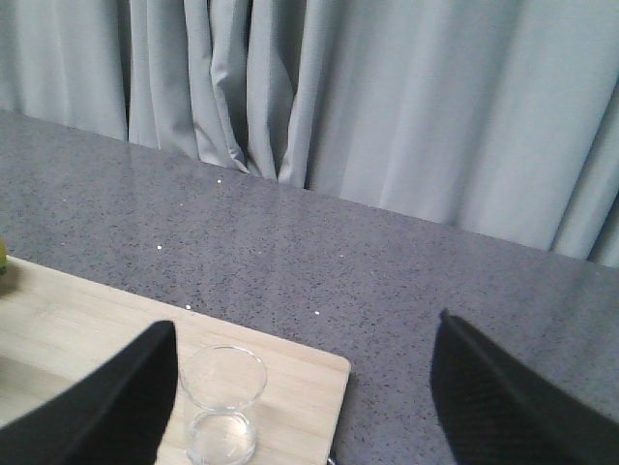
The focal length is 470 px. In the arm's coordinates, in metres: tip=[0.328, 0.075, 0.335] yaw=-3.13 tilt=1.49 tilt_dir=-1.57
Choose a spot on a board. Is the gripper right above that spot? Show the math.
Board: pixel (68, 320)
Spot straight below the gripper: below the picture
Offset right in the picture ≈ -0.172 m
Offset up in the picture ≈ 0.217 m
Picture right, in the arm's axes = (cos(yaw), sin(yaw)) = (cos(-3.13), sin(-3.13)) = (-1.000, -0.012)
Picture up, in the arm's axes = (-sin(yaw), cos(yaw)) = (0.012, -1.000)
Move = offset right × picture right + offset up × picture up = -0.172 × (-1.000, -0.012) + 0.217 × (0.012, -1.000) = (0.175, -0.215) m
New position = tip + move = (0.328, 0.075) + (0.175, -0.215) = (0.503, -0.140) m
Length of the move = √(0.175² + (-0.215)²) = 0.277 m
Lined up (within 0.02 m)? 0.277 ≥ 0.02, so no
